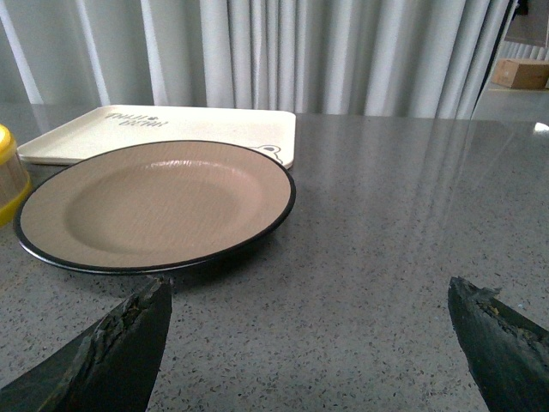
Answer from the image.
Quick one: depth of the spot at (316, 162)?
roughly 48.4 centimeters
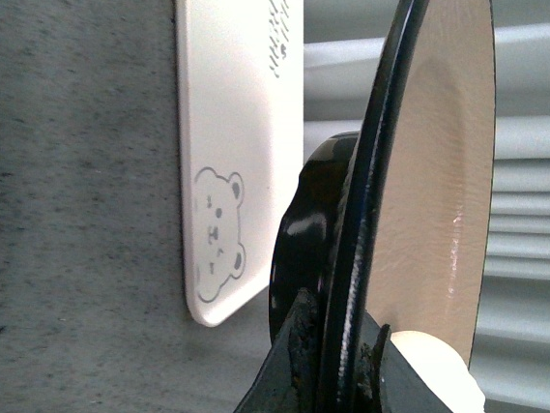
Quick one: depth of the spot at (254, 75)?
roughly 40.4 centimeters
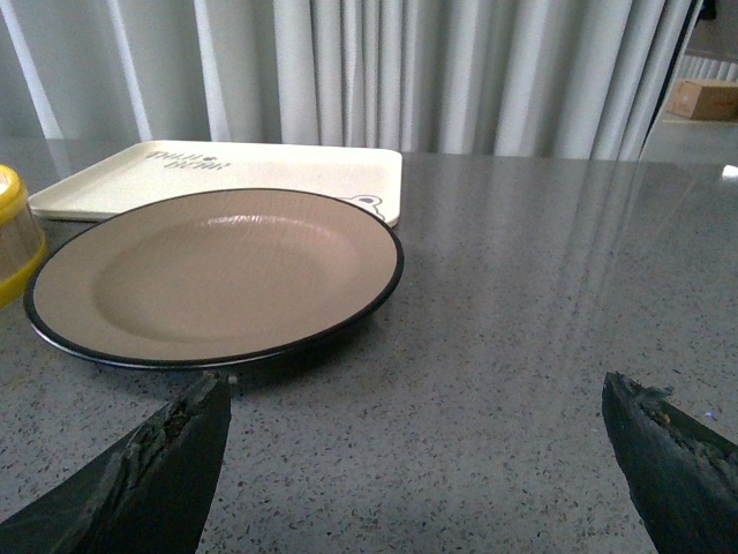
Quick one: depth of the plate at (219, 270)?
roughly 33.3 centimeters
